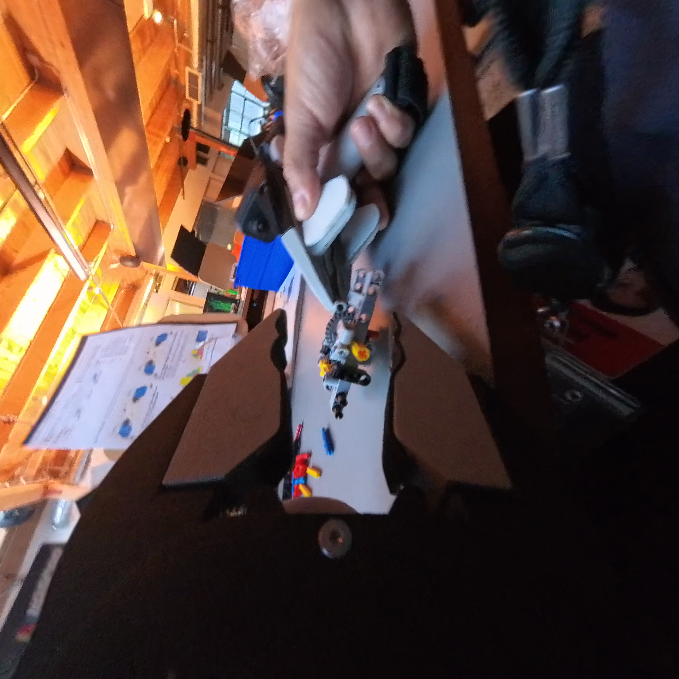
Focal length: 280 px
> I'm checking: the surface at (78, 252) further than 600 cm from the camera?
no
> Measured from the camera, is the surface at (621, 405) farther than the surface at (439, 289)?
no
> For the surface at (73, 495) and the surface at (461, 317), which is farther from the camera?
the surface at (73, 495)
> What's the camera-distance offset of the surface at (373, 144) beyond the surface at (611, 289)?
approx. 7.9 cm
